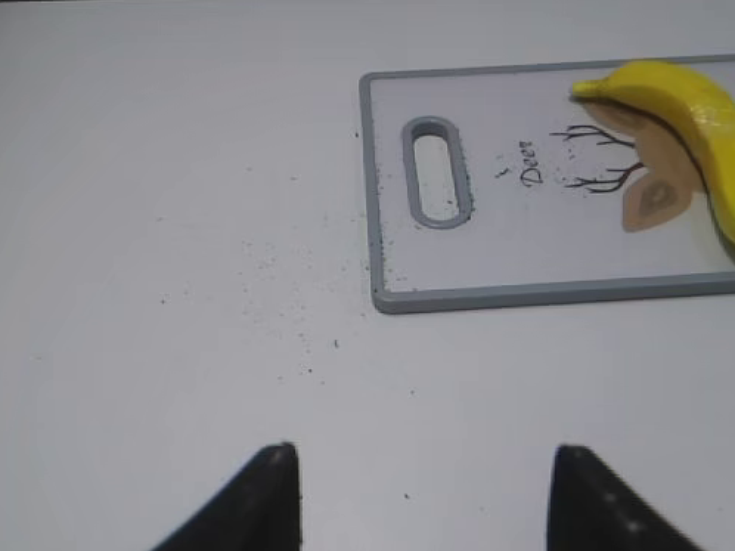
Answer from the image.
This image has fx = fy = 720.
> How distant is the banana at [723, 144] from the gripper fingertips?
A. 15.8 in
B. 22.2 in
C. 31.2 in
A.
